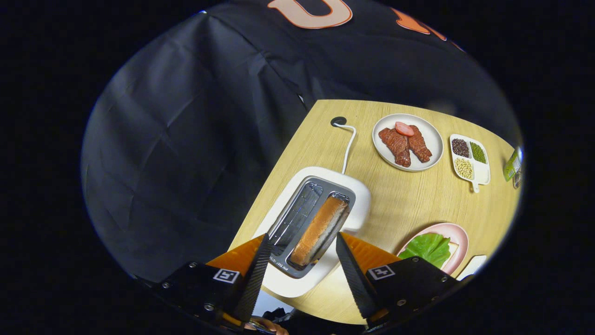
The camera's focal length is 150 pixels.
nearest pick (the toaster near (293, 218), the spot at (271, 162)):
the toaster near (293, 218)
the spot at (266, 194) depth estimate:
0.497m
camera depth of the spot at (267, 142):
0.952m
camera range to the spot at (201, 176):
0.664m
deeper of the spot at (322, 76) and the spot at (421, 104):
the spot at (322, 76)
viewer distance to the spot at (230, 107):
0.689m
the toaster near (293, 218) to the spot at (421, 104) straight line:
0.714m
